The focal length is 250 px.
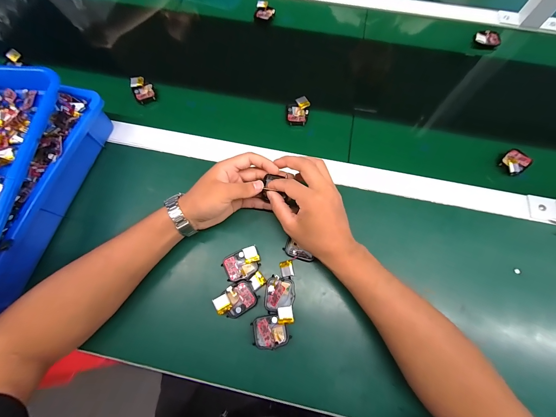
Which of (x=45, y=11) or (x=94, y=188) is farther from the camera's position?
(x=45, y=11)

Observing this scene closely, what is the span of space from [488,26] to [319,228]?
0.579 metres

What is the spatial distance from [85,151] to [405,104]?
127.3 centimetres

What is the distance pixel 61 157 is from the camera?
332mm

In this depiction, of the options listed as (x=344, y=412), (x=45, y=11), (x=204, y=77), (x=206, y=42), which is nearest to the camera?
(x=344, y=412)

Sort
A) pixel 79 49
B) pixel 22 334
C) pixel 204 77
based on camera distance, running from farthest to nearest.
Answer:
pixel 204 77 → pixel 79 49 → pixel 22 334

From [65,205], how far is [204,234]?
21.0 centimetres

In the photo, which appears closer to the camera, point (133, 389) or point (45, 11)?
point (45, 11)

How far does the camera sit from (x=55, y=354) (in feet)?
0.893

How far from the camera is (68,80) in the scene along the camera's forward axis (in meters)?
0.406

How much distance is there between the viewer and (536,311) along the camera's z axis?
0.327 metres

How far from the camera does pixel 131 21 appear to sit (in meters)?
0.788

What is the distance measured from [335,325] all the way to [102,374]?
115.6cm

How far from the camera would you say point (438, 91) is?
1071mm

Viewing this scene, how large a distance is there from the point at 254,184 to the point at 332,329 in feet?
0.708

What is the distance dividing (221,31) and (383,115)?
88.5 centimetres

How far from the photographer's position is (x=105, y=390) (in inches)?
38.82

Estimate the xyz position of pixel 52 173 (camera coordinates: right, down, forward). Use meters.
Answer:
(-0.298, -0.046, 0.326)

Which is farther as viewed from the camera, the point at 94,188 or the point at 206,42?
the point at 206,42

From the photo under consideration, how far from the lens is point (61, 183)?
342mm

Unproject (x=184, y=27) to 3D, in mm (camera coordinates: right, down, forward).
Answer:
(-418, -812, 1108)

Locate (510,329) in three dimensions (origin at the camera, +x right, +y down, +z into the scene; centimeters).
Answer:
(30.9, 16.1, 32.7)

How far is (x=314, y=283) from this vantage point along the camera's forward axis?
340 mm
